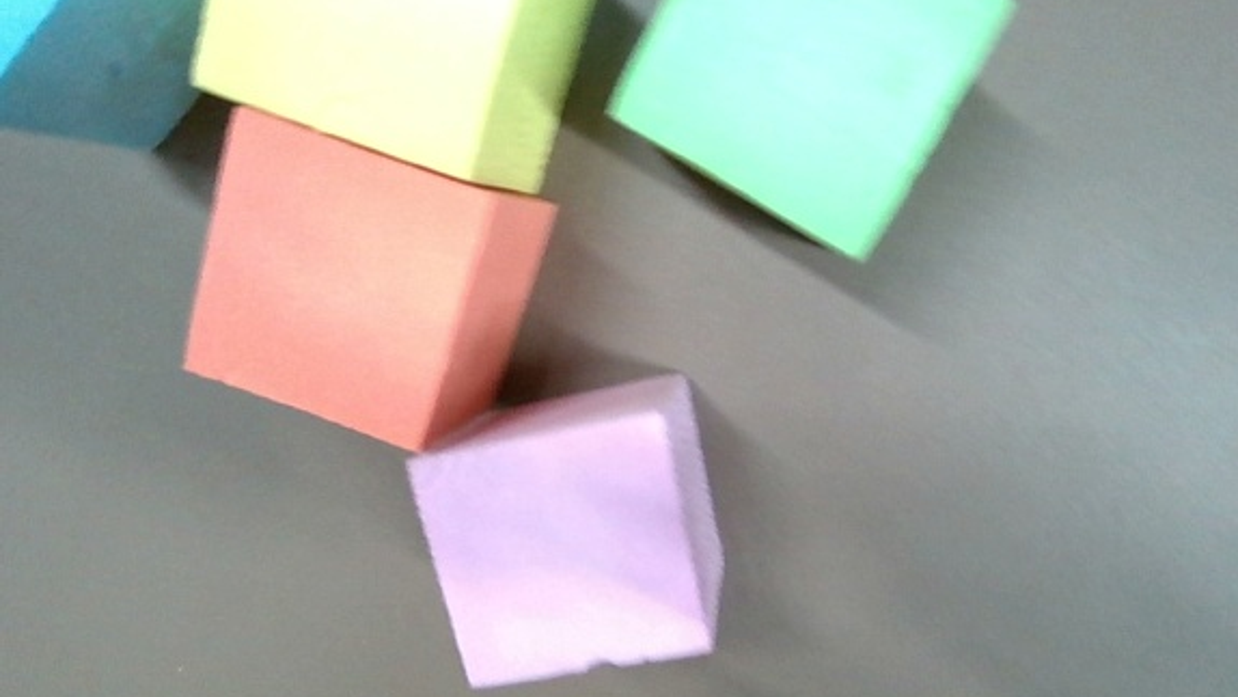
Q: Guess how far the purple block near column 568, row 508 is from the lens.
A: Along the camera's viewing axis, the purple block near column 568, row 508 is 0.194m out.
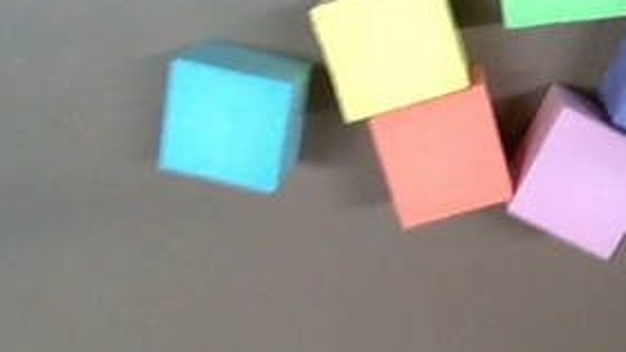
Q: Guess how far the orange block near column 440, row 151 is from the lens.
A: Along the camera's viewing axis, the orange block near column 440, row 151 is 0.443m out.
